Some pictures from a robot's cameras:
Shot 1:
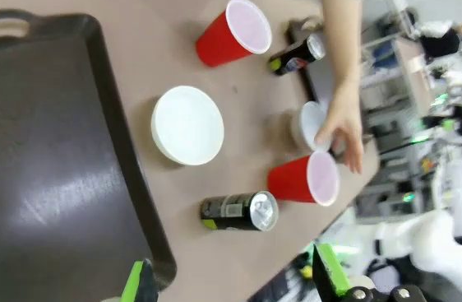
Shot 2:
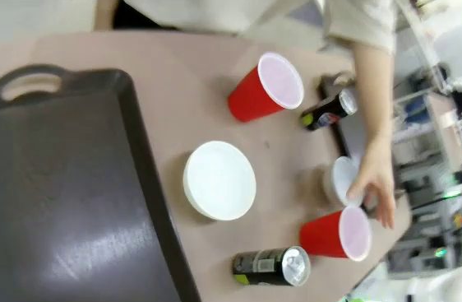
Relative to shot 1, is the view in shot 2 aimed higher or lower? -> higher
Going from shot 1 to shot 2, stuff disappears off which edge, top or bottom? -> bottom
